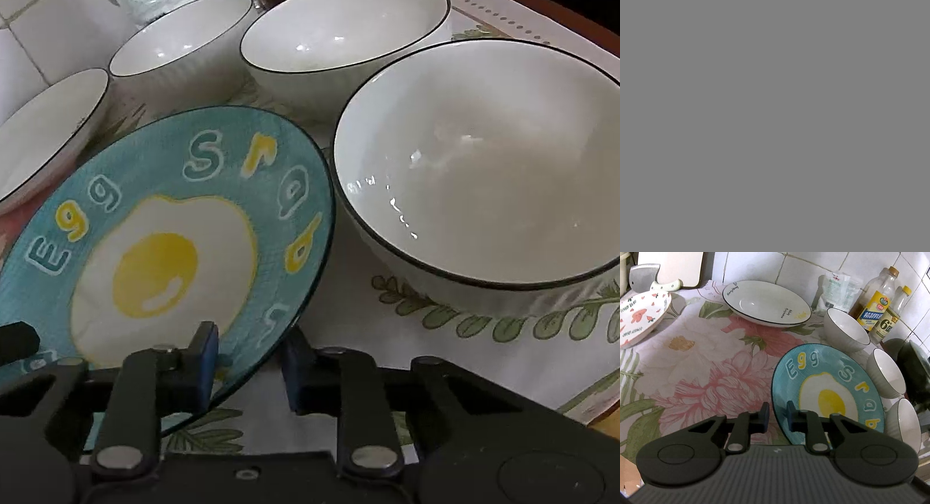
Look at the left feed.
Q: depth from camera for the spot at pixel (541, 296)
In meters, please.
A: 0.097
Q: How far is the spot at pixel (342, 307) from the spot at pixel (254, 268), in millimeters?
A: 44
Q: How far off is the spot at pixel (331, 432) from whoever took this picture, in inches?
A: 5.8
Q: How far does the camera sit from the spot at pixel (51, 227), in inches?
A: 9.3
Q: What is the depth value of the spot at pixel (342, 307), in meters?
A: 0.178
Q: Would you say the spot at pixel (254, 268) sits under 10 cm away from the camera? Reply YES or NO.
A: NO
